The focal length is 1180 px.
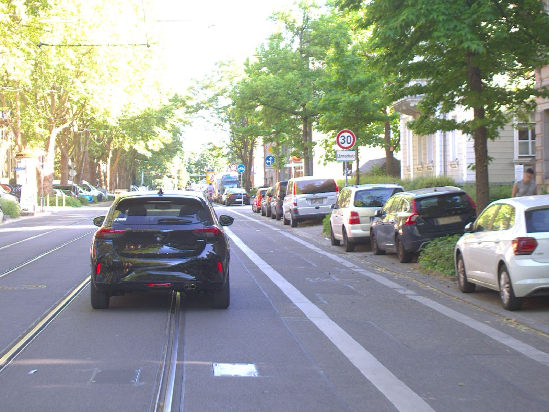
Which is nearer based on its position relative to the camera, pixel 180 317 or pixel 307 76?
pixel 180 317

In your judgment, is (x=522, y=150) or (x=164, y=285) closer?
(x=164, y=285)

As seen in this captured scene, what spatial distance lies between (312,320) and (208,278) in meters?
1.31

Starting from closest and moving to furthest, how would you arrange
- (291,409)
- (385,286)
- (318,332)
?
(291,409)
(318,332)
(385,286)

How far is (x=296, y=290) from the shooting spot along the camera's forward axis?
17.4 m

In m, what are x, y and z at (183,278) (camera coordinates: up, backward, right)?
(-0.83, -13.50, -1.04)

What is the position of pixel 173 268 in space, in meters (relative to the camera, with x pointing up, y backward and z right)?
(-0.71, -13.41, -1.16)

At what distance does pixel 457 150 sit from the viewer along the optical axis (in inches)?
1926

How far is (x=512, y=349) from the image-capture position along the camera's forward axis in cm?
1180

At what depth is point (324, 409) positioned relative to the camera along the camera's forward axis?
8200mm

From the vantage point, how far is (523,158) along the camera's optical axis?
45442 millimetres

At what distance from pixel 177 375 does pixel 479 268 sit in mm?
8326

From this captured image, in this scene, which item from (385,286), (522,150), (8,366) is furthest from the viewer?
(522,150)

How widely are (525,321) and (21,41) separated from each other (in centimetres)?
5069

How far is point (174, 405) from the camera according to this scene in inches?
321

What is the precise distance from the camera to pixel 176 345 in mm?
11307

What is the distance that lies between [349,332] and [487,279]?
15.4 feet

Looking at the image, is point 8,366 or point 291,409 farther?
point 8,366

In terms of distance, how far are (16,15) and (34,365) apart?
53637mm

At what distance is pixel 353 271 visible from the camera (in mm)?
22180

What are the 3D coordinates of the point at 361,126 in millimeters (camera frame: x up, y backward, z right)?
(2517, -37364, 2756)

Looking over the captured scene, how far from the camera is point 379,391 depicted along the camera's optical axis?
8.97 meters

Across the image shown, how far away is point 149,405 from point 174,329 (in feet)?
14.2
